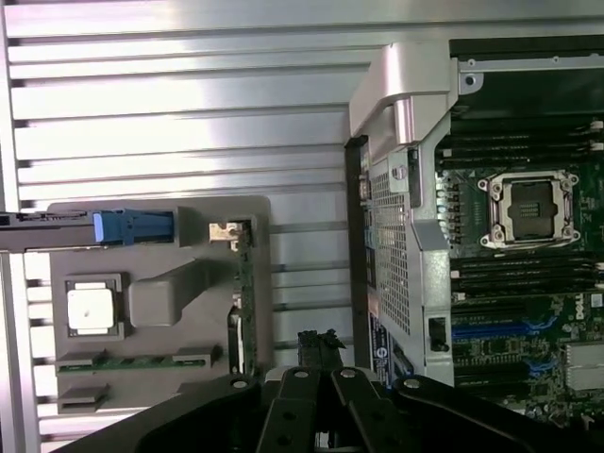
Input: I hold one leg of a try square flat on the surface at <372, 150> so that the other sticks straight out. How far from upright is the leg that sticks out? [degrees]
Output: 86
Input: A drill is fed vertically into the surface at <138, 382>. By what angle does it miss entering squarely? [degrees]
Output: 1
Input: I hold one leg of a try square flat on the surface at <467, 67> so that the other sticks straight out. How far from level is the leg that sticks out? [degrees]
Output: 79
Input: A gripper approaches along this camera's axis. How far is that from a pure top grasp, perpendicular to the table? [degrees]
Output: 1
